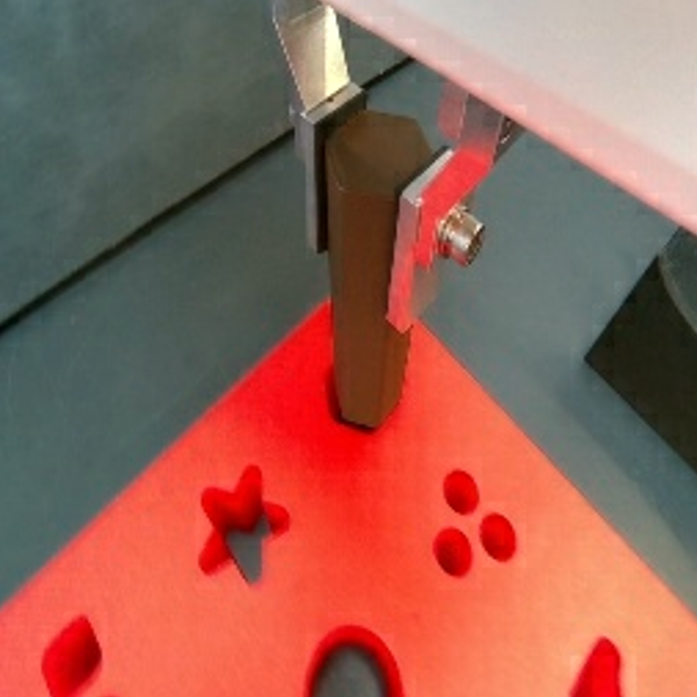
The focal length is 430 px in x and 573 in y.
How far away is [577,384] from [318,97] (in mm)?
221

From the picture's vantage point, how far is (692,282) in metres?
0.29

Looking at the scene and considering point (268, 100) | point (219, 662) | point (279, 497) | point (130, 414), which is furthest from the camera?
point (268, 100)

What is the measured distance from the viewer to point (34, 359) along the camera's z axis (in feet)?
0.85

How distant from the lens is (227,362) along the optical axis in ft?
0.87

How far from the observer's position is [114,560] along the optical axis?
0.17 metres

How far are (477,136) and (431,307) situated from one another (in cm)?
19.3

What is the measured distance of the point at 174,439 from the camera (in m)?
0.24

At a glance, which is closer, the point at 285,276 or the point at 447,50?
the point at 447,50

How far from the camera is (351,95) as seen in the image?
0.425 ft

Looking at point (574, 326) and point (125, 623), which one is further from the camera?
point (574, 326)

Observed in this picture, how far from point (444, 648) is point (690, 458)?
184 millimetres

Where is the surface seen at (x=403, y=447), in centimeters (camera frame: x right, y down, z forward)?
(2.5, 3.3, 19.4)

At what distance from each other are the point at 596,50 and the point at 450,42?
0.072 ft

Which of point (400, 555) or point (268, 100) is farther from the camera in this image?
point (268, 100)

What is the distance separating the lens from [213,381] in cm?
25.9

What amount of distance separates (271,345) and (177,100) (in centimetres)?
15.3

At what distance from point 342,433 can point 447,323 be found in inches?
4.66

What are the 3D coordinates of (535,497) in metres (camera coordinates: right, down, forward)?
(0.081, 0.048, 0.187)

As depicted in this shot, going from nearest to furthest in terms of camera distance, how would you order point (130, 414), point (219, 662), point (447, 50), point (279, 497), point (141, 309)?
1. point (447, 50)
2. point (219, 662)
3. point (279, 497)
4. point (130, 414)
5. point (141, 309)

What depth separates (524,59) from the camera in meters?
0.07

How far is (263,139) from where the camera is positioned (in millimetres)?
341

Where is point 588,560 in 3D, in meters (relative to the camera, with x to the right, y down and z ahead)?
(0.098, 0.065, 0.176)
